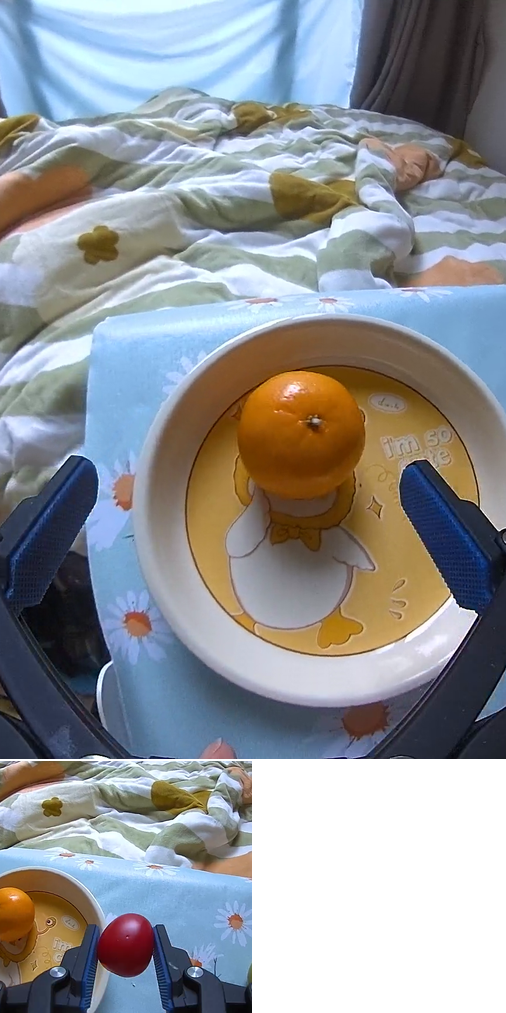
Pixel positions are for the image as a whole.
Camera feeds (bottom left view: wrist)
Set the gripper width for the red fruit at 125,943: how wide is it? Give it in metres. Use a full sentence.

The width across the red fruit at 125,943 works out to 0.028 meters.

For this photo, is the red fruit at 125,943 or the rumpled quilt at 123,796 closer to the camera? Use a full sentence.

Between the red fruit at 125,943 and the rumpled quilt at 123,796, the one that comes first in depth is the red fruit.

